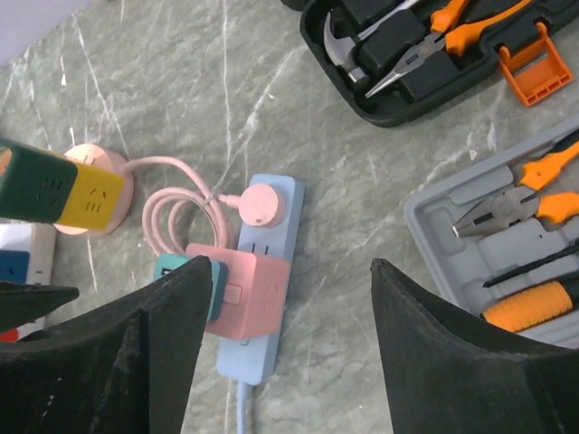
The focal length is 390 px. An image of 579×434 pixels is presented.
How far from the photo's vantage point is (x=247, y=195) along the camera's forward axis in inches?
12.90

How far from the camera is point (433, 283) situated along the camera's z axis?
0.300 metres

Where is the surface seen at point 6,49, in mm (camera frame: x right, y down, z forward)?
(-392, -233, 554)

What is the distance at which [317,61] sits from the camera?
338 mm

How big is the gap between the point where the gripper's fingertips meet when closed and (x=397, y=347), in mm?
56

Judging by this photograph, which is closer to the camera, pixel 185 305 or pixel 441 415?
pixel 441 415

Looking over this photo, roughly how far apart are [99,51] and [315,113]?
0.314 metres

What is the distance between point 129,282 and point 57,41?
35.5 centimetres

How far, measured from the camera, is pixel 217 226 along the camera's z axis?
0.344 meters

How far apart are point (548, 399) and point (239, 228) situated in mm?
341

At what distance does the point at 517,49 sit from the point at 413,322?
277 mm

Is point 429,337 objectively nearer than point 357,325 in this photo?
Yes

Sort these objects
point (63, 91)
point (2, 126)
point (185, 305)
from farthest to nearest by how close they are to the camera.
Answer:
point (2, 126) → point (63, 91) → point (185, 305)

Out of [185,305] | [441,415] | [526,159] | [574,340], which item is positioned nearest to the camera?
[441,415]

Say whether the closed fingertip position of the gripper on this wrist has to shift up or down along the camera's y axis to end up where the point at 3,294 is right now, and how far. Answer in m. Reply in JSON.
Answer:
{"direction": "down", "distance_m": 0.024}

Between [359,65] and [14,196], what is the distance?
0.967 feet

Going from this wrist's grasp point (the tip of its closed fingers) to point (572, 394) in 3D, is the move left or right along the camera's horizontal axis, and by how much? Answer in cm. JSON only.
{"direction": "right", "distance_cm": 3.0}

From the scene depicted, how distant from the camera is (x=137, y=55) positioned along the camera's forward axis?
46.8 cm

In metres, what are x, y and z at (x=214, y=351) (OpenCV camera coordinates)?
(-0.069, 0.125, 0.367)

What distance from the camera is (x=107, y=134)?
1.533ft

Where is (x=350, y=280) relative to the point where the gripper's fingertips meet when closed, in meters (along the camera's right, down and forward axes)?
(0.051, 0.035, 0.177)

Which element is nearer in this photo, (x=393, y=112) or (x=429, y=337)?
(x=429, y=337)

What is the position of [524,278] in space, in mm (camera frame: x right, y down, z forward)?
(162, 43, 263)

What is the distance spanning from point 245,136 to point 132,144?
0.146m

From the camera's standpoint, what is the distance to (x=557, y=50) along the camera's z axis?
28.9 cm

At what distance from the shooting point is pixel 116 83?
1.557 ft

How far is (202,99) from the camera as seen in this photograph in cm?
41.9
